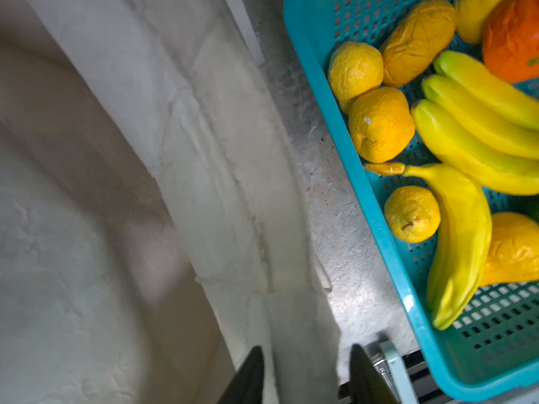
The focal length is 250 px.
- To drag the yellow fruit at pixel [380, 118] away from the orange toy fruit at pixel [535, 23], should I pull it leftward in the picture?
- yes
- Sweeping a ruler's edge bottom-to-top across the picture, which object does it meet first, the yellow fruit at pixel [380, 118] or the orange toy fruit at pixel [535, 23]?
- the yellow fruit
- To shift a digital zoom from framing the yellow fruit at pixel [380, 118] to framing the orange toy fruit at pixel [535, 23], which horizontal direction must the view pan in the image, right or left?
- right
